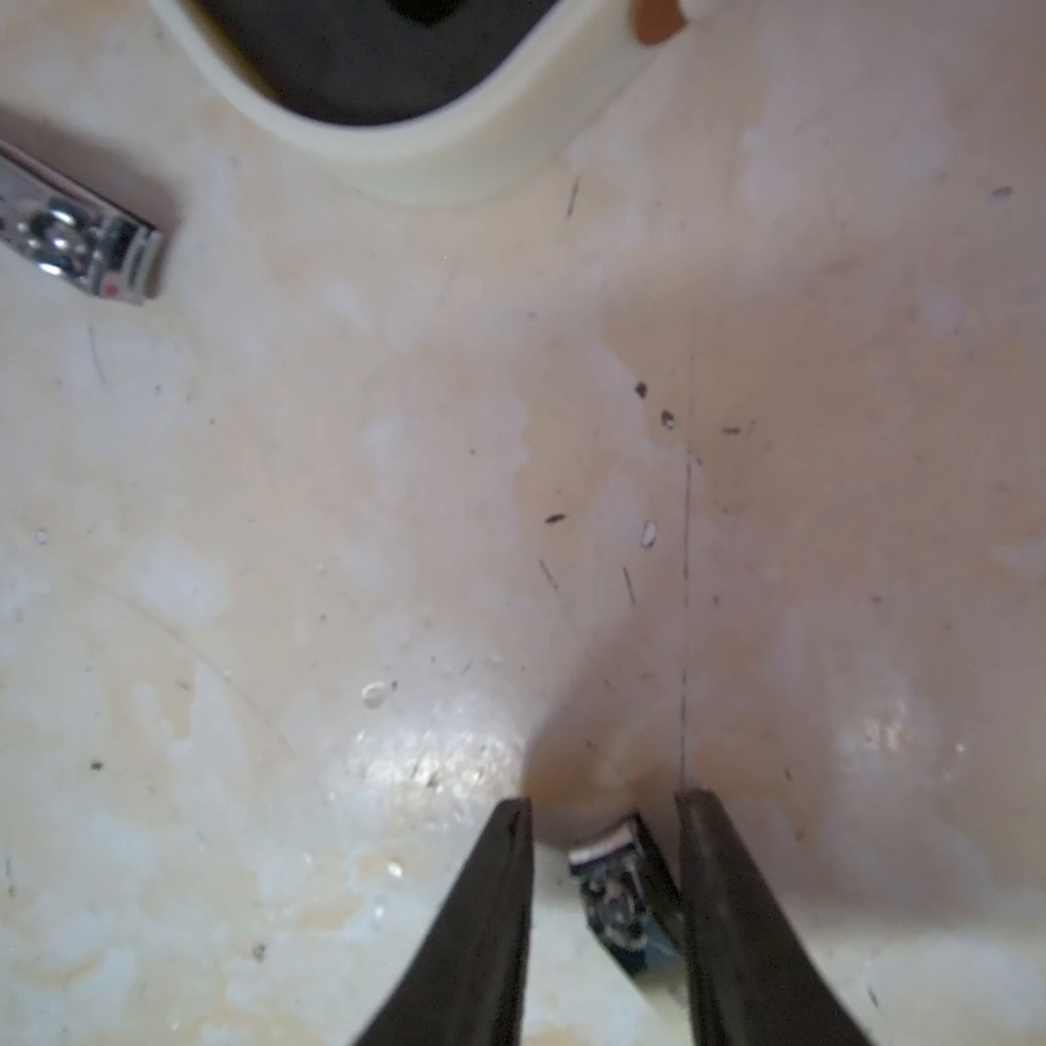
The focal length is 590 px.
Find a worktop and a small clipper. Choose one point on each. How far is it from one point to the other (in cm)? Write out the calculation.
Worktop: at (1026, 454), depth ≈ 8.5 cm
Small clipper: at (618, 892), depth ≈ 9.7 cm
Difference across the image ≈ 8.9 cm
Depth difference = 9.7 − 8.5 = 1.2 cm
Total distance = √(difference across the image² + depth difference²) = √(8.9² + 1.2²) = 9.0 cm
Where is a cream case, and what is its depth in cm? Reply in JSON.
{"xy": [391, 153], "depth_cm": 7.0}
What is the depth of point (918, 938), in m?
0.097
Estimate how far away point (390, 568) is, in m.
0.098
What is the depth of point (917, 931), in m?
0.097
